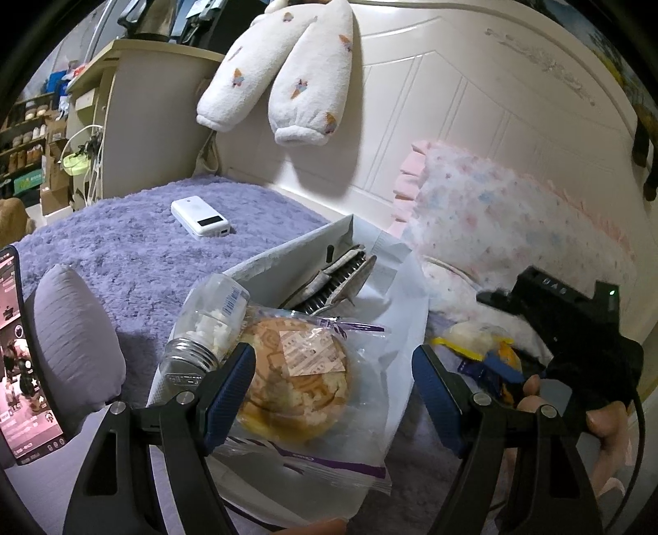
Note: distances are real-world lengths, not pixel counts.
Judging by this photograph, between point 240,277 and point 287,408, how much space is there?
0.121 m

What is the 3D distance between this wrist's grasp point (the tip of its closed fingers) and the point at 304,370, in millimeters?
28

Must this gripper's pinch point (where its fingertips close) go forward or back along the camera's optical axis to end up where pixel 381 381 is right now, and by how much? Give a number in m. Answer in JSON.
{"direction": "forward", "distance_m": 0.042}

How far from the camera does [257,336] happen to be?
158mm

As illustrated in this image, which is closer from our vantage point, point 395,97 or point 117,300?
point 117,300

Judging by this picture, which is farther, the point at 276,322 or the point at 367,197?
the point at 367,197

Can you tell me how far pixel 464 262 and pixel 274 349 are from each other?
36.6 centimetres

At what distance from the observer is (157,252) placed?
0.308m

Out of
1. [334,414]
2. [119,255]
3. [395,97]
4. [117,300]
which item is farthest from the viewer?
[395,97]

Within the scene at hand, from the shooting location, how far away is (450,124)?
41.0cm

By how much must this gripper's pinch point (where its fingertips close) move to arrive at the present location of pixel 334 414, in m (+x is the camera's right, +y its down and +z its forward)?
(0.000, 0.042, 0.002)

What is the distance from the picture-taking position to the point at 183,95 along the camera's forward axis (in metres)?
0.439

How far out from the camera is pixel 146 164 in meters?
0.474

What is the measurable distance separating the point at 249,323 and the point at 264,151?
1.904 feet

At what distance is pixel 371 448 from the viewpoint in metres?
0.122

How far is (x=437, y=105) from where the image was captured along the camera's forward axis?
402 millimetres

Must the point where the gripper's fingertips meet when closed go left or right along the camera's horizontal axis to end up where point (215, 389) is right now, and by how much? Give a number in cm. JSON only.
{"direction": "left", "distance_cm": 4.2}

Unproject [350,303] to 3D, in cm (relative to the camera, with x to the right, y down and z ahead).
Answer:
(1.9, 2.6, 29.3)

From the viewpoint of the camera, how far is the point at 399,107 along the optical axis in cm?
43.5

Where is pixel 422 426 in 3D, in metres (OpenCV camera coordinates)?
(0.094, 0.155, 0.226)

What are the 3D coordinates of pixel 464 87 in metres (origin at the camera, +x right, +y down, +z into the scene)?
(0.269, -0.400, 0.359)

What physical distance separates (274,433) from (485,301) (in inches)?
8.04

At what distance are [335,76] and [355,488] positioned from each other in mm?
579

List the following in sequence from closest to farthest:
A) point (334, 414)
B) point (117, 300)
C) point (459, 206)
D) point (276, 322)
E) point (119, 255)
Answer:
point (334, 414) → point (276, 322) → point (117, 300) → point (119, 255) → point (459, 206)

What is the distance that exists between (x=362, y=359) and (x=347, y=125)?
20.30 inches

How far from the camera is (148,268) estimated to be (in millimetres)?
277
